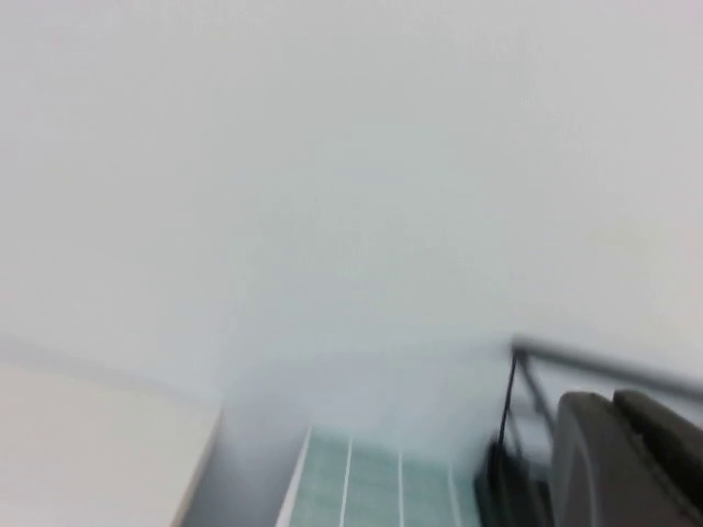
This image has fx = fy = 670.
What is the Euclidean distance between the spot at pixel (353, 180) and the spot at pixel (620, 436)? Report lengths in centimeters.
39 centimeters.
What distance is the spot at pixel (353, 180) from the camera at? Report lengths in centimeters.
47 centimeters.
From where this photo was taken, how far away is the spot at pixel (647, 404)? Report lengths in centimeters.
11 centimeters.
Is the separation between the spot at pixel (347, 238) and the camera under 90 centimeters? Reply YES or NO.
YES.
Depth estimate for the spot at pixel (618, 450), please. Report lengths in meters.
0.09 meters.
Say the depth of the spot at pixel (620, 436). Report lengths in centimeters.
10 centimeters.
